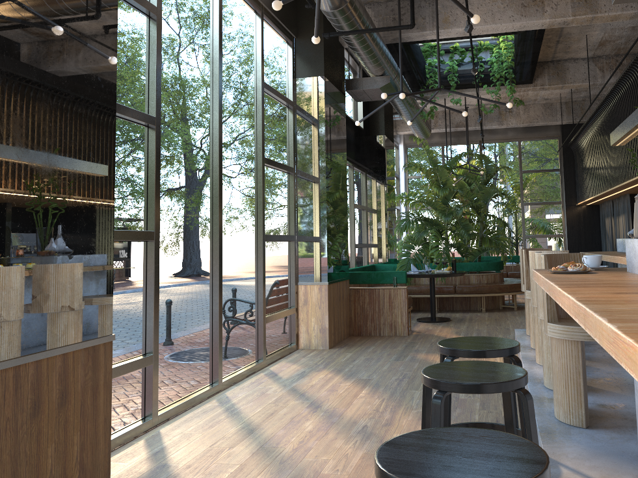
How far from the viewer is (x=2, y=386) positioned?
2.50 m

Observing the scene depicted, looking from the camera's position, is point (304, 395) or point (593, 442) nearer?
point (593, 442)

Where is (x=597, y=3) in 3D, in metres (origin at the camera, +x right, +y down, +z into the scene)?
(3.43, -2.91, 6.66)

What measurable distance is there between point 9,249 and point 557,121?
41.9 ft

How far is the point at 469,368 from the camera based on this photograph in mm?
2319

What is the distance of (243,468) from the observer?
131 inches

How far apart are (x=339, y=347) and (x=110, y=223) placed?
4.34 metres

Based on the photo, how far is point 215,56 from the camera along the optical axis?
514 centimetres

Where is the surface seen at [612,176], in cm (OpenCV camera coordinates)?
(494, -103, 926)

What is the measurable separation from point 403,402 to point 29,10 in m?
3.49

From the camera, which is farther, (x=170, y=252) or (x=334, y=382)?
(x=334, y=382)

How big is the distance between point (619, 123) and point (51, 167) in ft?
27.8

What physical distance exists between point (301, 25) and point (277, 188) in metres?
2.13

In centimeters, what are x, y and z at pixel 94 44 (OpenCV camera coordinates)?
(-114, -99, 299)

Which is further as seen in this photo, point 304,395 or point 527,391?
point 304,395

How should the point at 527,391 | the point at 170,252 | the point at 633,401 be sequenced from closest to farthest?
the point at 527,391 < the point at 633,401 < the point at 170,252

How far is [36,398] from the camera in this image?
266 centimetres

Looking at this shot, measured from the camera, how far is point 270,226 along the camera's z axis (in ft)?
21.0

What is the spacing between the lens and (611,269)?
108 inches

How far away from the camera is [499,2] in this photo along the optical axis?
701cm

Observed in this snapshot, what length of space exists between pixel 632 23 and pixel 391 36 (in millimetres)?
3847

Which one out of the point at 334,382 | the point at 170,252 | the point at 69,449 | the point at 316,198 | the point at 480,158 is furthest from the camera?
the point at 480,158

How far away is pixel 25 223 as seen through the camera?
260cm
